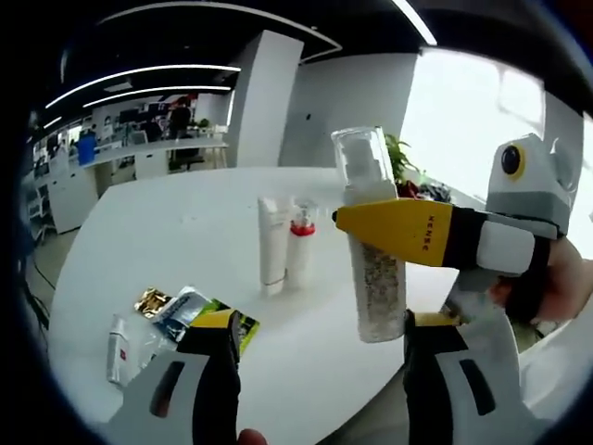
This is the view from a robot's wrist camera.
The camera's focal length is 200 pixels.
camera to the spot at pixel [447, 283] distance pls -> approx. 0.446 metres
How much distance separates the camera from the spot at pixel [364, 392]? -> approx. 0.194 metres
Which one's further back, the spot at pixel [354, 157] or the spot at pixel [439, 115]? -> the spot at pixel [439, 115]
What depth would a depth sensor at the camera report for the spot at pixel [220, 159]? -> approx. 2.717 metres
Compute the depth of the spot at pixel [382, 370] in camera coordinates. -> approx. 0.228 metres
